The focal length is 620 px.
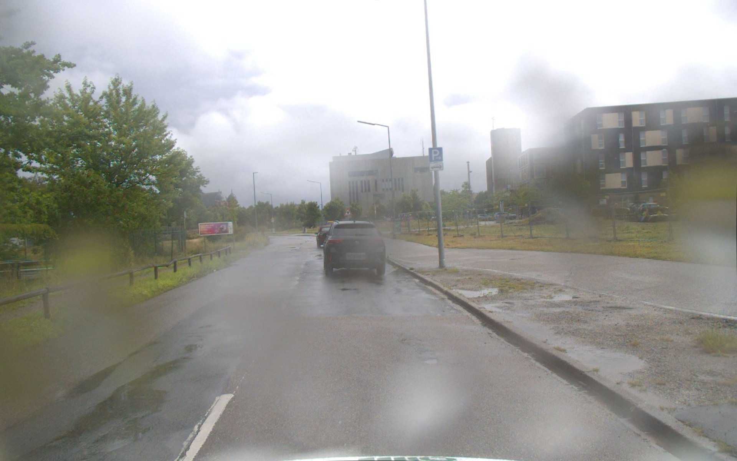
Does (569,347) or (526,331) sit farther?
(526,331)

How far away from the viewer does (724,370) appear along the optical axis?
5.57 meters

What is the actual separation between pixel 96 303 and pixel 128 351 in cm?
511

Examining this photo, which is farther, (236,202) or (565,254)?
(236,202)

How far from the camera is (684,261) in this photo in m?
13.6

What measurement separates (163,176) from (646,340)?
32.3m

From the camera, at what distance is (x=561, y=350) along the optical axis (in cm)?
680

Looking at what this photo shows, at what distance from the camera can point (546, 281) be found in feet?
42.6

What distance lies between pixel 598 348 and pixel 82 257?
70.2ft

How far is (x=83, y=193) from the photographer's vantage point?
24100 mm

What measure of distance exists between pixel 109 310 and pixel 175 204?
32.7 m

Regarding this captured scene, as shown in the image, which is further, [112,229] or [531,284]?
[112,229]

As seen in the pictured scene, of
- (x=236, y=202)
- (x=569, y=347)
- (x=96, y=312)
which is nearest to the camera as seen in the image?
(x=569, y=347)

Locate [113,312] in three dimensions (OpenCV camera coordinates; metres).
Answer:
(-4.99, 1.57, 11.86)

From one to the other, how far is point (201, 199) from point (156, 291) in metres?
30.7

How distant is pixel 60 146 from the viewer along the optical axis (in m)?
17.6

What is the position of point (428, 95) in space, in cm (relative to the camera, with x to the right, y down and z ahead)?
(158, -369, 1829)

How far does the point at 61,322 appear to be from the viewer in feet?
32.8

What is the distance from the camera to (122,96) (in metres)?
33.0

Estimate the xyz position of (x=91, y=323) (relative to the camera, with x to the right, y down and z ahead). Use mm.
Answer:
(-4915, 1594, 10743)

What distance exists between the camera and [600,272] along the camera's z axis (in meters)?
13.4

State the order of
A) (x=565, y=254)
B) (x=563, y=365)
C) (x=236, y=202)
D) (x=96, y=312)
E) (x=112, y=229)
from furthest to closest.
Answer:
(x=236, y=202), (x=112, y=229), (x=565, y=254), (x=96, y=312), (x=563, y=365)

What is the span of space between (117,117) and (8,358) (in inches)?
1033
